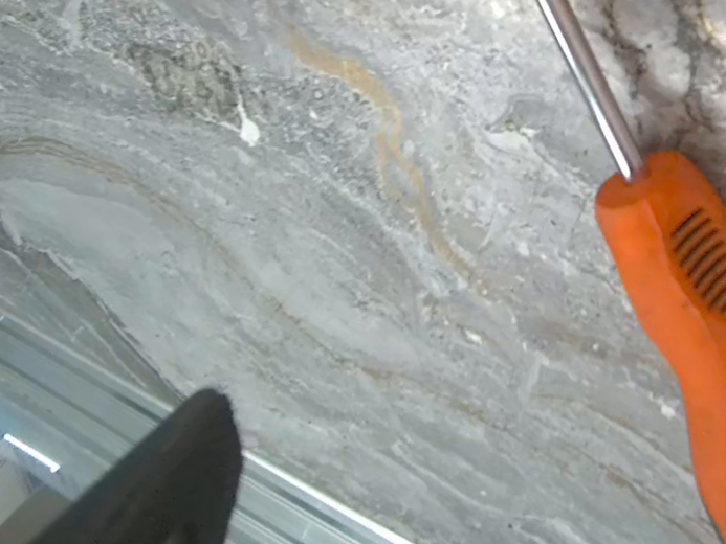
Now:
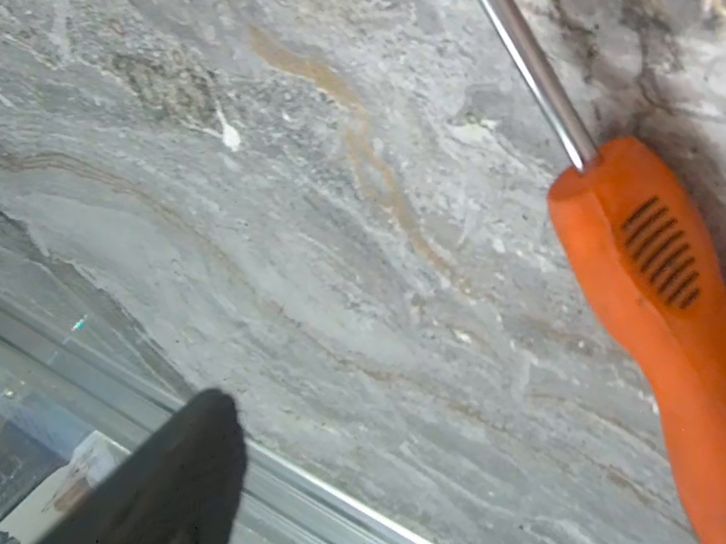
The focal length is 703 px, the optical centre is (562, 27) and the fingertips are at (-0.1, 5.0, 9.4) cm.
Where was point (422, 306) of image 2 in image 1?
[434, 306]
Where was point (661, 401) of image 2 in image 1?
[691, 399]
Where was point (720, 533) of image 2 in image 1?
out of view
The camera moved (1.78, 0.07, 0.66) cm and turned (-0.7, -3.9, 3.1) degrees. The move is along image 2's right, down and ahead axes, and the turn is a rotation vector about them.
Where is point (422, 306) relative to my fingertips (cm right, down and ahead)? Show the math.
Match in image 1: (434, 306)
Lens distortion: small
Corrected for the turn = (434, 306) rotated by (0.7, 3.9, -3.1) degrees = (498, 299)
Disparity in x = 498 - 422 = 76 px
Pixels from centre = 498 - 562 = -64 px
Depth = (focal length * move right - pixels from centre * move ahead) / disparity = (703 * 1.78 - (-64) * 0.66) / 76 = (1251.34 - (-42.24)) / 76 = 1293.58 / 76 = 17.0 cm
Right of the camera: about -3.4 cm
Down from the camera: about 6.3 cm
Offset = (right, down, depth) - fingertips = (-3.4, 6.3, 17.0) - (-0.1, 5.0, 9.4) = (-3.3, 1.3, 7.6) cm
Between the fingers? no
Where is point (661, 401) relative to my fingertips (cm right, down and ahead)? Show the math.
Match in image 1: (691, 399)
Lens distortion: small
Corrected for the turn = (691, 399) rotated by (0.7, 3.9, -3.1) degrees = (760, 385)
Disparity in x = 760 - 661 = 99 px
Pixels from centre = 760 - 562 = 198 px
Depth = (focal length * move right - pixels from centre * move ahead) / disparity = (703 * 1.78 - 198 * 0.66) / 99 = (1251.34 - 130.68) / 99 = 1120.66 / 99 = 11.3 cm
Right of the camera: about 1.6 cm
Down from the camera: about 5.6 cm
Offset = (right, down, depth) - fingertips = (1.6, 5.6, 11.3) - (-0.1, 5.0, 9.4) = (1.7, 0.6, 1.9) cm
Between the fingers? maybe
